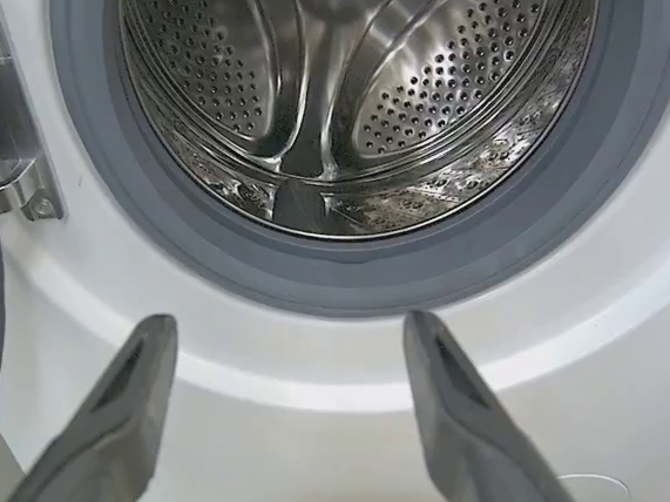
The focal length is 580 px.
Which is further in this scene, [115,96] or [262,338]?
[262,338]

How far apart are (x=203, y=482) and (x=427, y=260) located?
287 millimetres

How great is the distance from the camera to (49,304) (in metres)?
0.381

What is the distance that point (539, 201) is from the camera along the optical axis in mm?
384

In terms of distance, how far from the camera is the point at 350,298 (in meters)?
0.410

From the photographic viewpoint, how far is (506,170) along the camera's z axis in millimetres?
430

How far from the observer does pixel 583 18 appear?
0.354m

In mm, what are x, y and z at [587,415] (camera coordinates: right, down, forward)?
(196, 130, 450)

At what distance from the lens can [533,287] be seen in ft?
1.330

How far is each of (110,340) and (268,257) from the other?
12.9 centimetres

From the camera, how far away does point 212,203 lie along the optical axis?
1.461ft

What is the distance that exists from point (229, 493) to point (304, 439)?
0.355 feet

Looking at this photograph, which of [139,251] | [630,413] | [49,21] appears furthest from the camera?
[630,413]

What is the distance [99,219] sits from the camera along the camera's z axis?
36.9cm

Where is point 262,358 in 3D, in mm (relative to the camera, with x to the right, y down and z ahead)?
(-59, 84, 438)

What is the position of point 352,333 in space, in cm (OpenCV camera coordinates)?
(1.1, 6.3, 42.6)

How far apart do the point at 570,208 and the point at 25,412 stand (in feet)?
1.434

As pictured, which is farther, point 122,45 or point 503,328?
point 503,328

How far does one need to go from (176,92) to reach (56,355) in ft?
0.712

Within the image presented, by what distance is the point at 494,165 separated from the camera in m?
0.437

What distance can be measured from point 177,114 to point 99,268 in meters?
0.129

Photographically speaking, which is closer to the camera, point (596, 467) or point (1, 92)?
point (1, 92)

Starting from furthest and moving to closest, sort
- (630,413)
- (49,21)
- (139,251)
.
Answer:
(630,413) → (139,251) → (49,21)
